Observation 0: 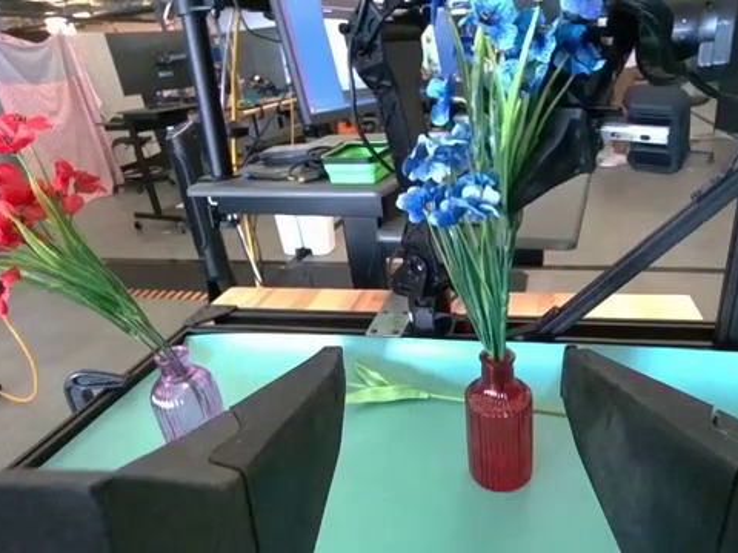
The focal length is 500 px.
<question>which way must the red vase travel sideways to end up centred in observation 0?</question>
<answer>left</answer>
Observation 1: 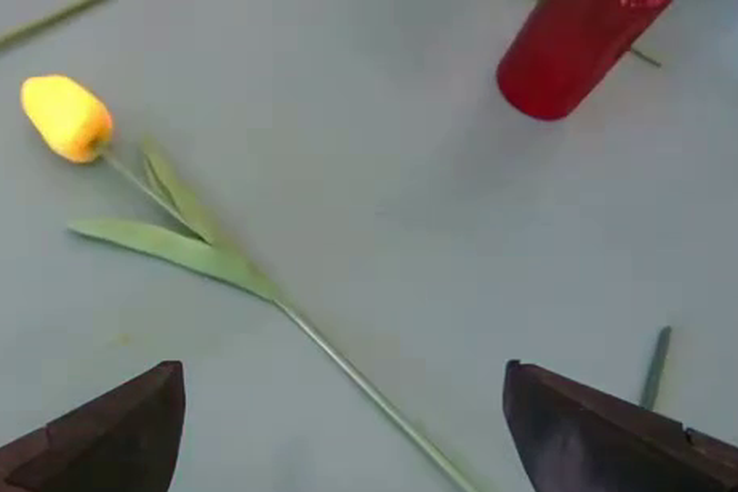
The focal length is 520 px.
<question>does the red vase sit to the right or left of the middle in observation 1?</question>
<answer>right</answer>
